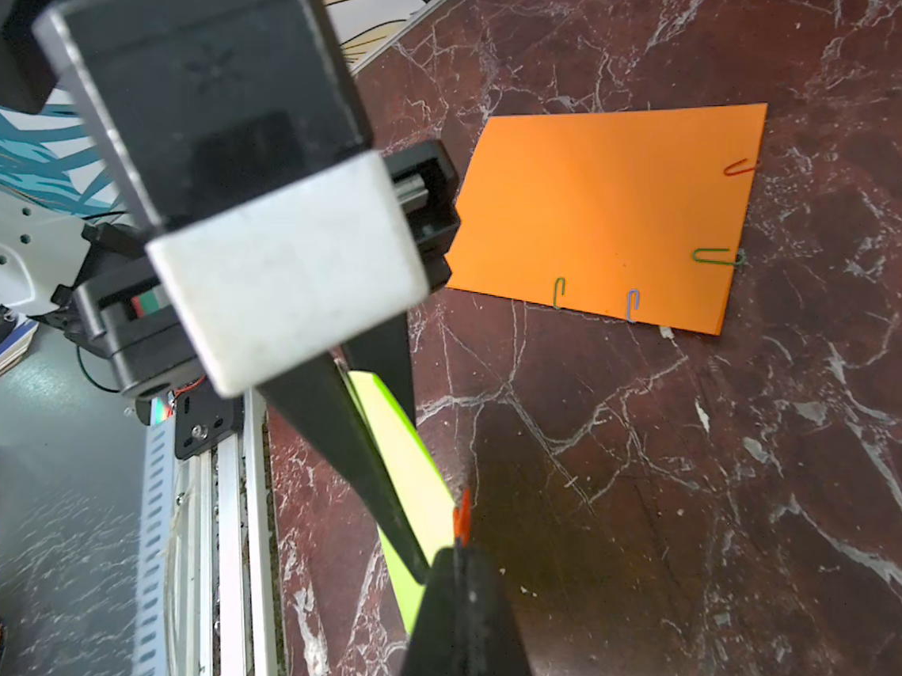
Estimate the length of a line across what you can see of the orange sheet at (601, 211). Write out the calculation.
True size ~ 14.5 cm
Edges: (584, 310), (619, 113)
Size in the image = sqrt((619 - 584)**2 + (310 - 113)**2) = 200 px
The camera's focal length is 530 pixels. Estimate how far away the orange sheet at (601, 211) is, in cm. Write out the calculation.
Depth = focal length * true size / size in the image = 530 * 14.5 / 200 = 38.4 cm
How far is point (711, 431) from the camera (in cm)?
28.1
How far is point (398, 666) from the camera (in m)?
0.309
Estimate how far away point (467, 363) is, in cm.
37.2
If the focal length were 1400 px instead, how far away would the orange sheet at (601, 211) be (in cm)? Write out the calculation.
Depth = focal length * true size / size in the image = 1400 * 14.5 / 200 = 101.5 cm
